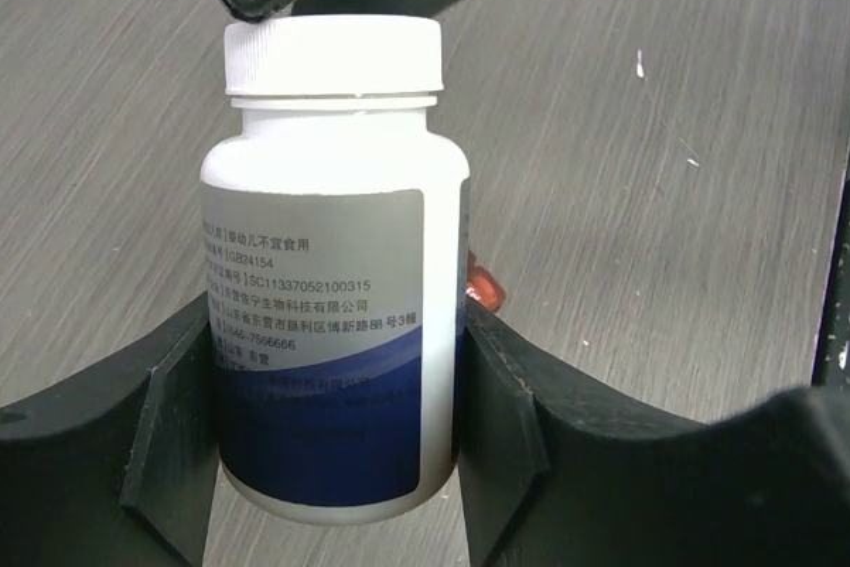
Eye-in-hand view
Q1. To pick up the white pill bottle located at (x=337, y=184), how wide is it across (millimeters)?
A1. Around 45 mm across.

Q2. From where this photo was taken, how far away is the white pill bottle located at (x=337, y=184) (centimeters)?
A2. 9.4 cm.

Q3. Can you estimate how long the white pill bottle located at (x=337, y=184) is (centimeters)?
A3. Probably 8.5 cm.

